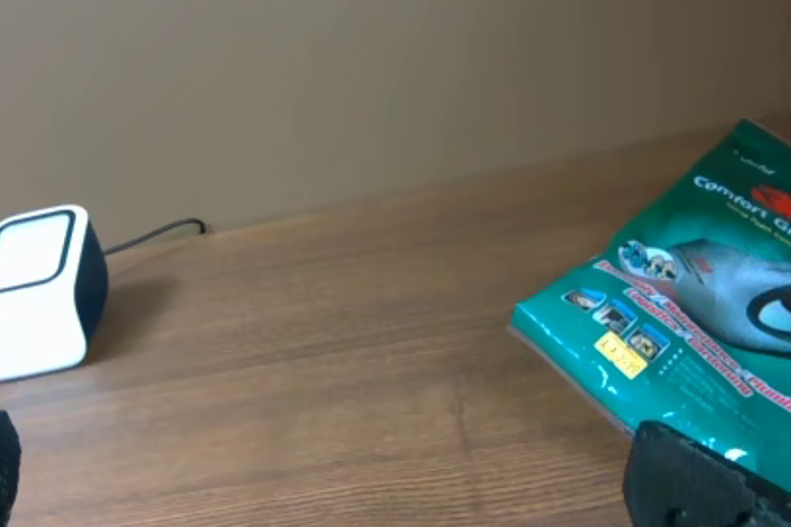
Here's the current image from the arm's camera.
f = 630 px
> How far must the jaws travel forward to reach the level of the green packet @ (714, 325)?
19.4 cm.
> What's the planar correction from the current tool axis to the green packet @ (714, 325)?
Right 19.6 cm / down 10.9 cm.
